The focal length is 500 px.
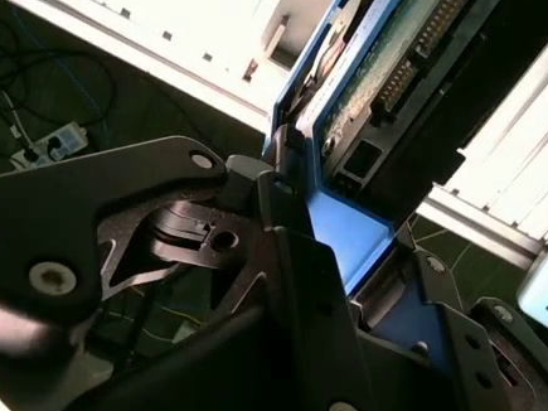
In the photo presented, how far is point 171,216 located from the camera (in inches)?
4.21

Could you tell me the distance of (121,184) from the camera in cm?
9.3

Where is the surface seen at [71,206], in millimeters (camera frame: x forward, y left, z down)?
(82, 33, 0)

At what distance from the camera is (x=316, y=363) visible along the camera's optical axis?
0.072 metres

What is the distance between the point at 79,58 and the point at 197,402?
1.404m

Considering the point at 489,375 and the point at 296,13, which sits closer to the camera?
the point at 489,375

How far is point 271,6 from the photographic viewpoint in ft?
1.429

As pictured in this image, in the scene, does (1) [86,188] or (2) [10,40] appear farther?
(2) [10,40]

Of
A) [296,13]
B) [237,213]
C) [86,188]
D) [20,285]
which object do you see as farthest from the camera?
[296,13]

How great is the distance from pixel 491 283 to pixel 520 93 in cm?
130.7

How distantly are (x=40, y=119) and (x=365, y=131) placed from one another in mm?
1451

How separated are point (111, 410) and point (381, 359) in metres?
0.048

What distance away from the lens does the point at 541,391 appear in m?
0.104

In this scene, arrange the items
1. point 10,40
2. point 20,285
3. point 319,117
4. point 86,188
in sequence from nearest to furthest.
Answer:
point 20,285
point 86,188
point 319,117
point 10,40

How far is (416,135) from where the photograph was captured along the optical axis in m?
0.124

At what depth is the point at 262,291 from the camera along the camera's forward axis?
0.091 metres

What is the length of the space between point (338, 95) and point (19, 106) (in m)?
1.440

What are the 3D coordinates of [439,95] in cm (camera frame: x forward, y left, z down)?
(11.9, -4.0, -2.6)

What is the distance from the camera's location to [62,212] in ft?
0.263

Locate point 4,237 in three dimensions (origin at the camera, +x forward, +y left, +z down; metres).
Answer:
(0.071, 0.038, 0.005)

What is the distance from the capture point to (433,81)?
0.118 m

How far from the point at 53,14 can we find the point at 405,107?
1.380 feet
